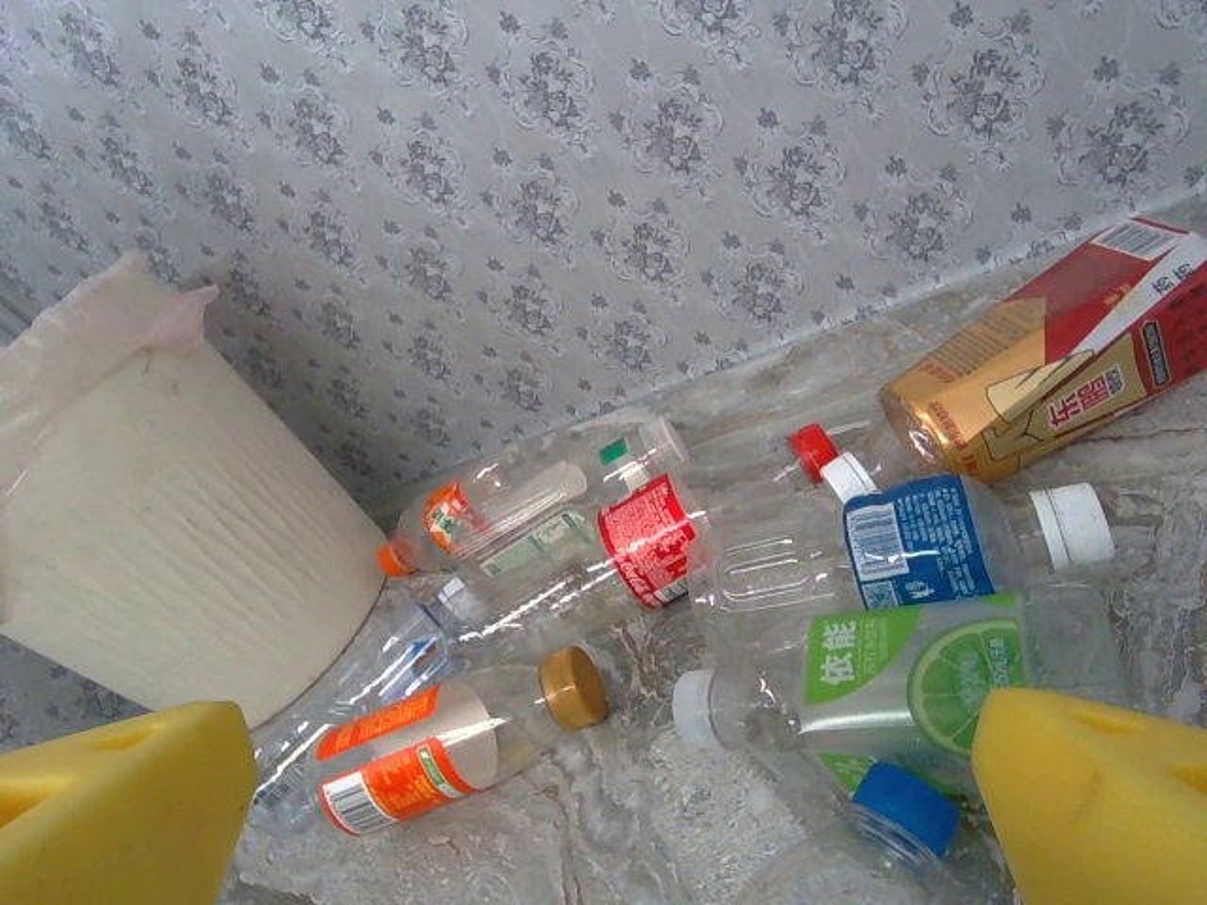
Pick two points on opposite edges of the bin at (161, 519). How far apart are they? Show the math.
Real size ≈ 30.8 cm
Edges: (22, 333), (276, 710)
Size in the image = √((276 - 22)² + (710 - 333)²) = 455 px
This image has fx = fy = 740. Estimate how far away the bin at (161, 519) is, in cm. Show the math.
Distance = focal length × real size / size in the image = 740 × 30.8 / 455 = 50.1 cm
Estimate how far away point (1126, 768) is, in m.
0.069
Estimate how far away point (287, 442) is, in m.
0.582
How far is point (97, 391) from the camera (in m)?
0.439
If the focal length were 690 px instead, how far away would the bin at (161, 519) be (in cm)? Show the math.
Distance = focal length × real size / size in the image = 690 × 30.8 / 455 = 46.7 cm
